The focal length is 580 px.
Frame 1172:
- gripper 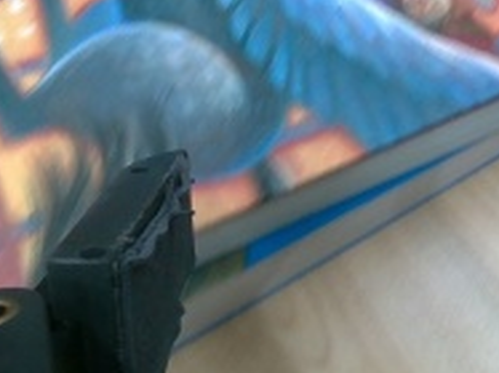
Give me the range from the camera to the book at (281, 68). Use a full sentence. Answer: Relative to the camera, the book at (281, 68) sits at a depth of 13.6 centimetres.
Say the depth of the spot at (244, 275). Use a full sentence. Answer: The spot at (244, 275) lies at roughly 13.4 centimetres from the camera.
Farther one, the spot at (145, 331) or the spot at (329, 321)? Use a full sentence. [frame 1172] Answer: Of the spot at (145, 331) and the spot at (329, 321), the more remote from the camera is the spot at (329, 321).
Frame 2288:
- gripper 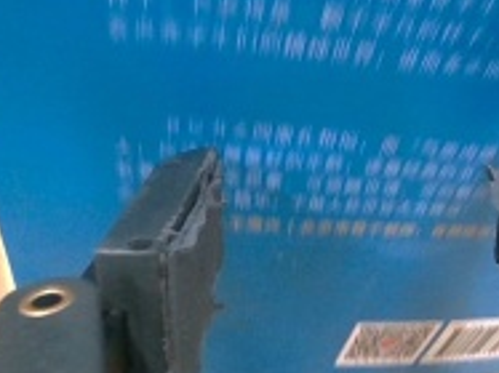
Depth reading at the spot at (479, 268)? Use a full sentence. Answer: The camera sees the spot at (479, 268) at a depth of 14.4 centimetres.
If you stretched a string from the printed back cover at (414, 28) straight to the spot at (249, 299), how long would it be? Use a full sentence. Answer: The printed back cover at (414, 28) and the spot at (249, 299) are 8.2 centimetres apart.
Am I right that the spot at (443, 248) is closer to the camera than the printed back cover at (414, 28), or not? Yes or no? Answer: no
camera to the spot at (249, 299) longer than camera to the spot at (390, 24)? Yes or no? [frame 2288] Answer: yes
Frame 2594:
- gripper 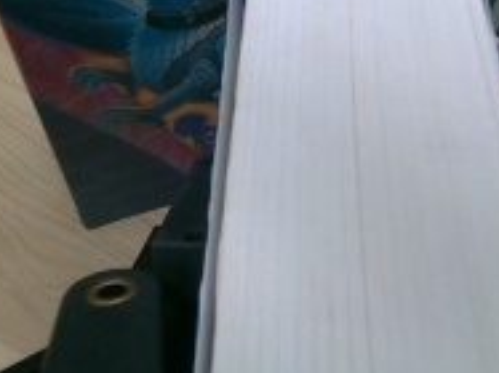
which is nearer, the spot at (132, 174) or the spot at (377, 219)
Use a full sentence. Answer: From the camera's viewpoint, the closer of the spot at (132, 174) and the spot at (377, 219) is the spot at (377, 219).
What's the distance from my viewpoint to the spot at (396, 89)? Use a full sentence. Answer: The distance between the lens and the spot at (396, 89) is 8.3 centimetres.
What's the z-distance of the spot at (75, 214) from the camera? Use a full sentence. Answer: Looking through the camera, the spot at (75, 214) is about 32.4 centimetres away.
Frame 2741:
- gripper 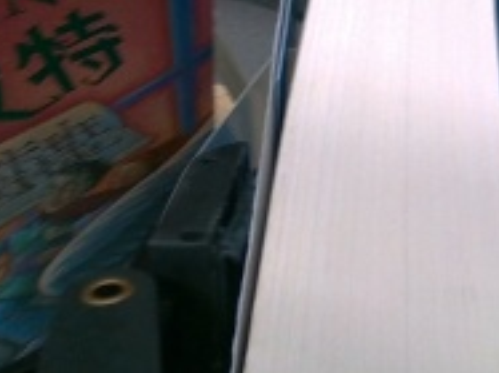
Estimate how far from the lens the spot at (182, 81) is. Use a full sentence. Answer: The distance from the camera to the spot at (182, 81) comes out to 17.4 centimetres.
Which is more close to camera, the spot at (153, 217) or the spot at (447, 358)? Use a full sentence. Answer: Comparing the spot at (153, 217) with the spot at (447, 358), the nearer to the camera is the spot at (447, 358).
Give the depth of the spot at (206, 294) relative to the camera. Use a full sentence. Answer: Relative to the camera, the spot at (206, 294) sits at a depth of 7.5 centimetres.
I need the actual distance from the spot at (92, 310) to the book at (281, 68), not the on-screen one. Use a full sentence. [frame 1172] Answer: The book at (281, 68) lies at a distance from the spot at (92, 310) of about 8.3 centimetres.
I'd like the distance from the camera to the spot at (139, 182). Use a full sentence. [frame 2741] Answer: Measured from the camera, the spot at (139, 182) is 20.2 centimetres away.
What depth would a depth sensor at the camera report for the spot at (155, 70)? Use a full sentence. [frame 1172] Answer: From the lens, the spot at (155, 70) is about 13.6 centimetres away.
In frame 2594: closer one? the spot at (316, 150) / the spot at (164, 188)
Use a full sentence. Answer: From the camera's viewpoint, the closer of the spot at (316, 150) and the spot at (164, 188) is the spot at (316, 150).
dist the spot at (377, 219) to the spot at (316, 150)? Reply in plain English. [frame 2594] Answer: Straight-line distance, the spot at (377, 219) to the spot at (316, 150): 1.3 centimetres.
